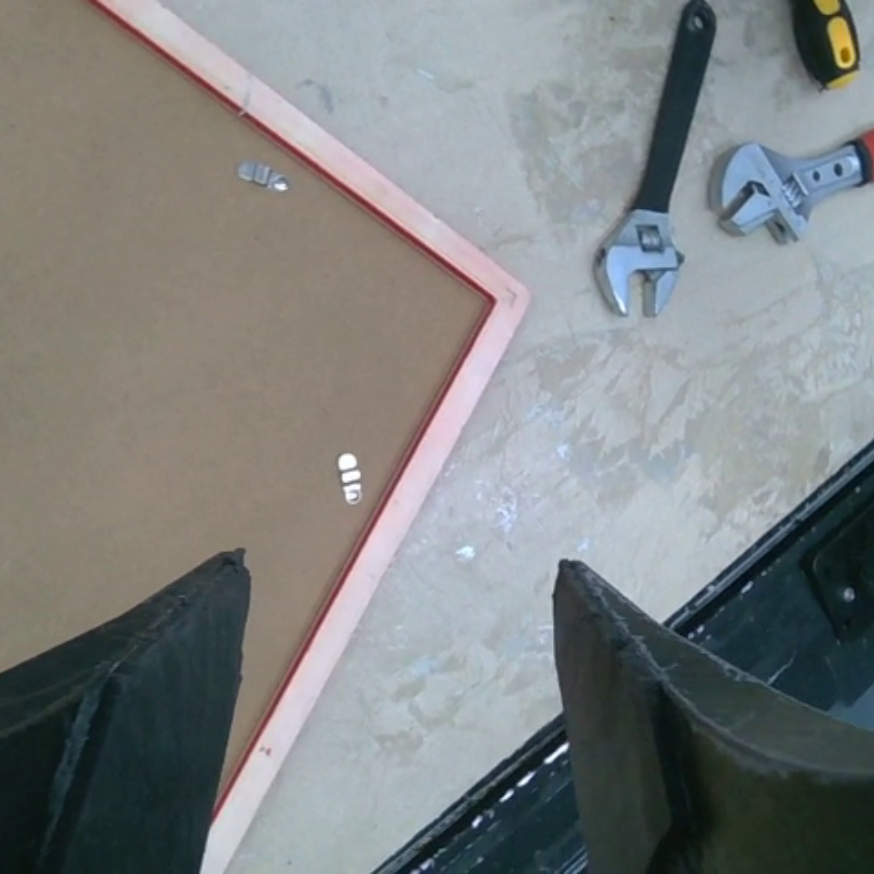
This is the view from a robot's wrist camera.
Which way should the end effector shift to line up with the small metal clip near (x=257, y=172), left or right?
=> left
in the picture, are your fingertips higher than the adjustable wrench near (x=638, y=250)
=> no
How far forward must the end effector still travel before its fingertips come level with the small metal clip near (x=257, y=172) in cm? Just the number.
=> 23.9
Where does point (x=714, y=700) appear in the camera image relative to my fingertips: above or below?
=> below
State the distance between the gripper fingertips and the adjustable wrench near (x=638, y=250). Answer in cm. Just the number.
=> 32.2
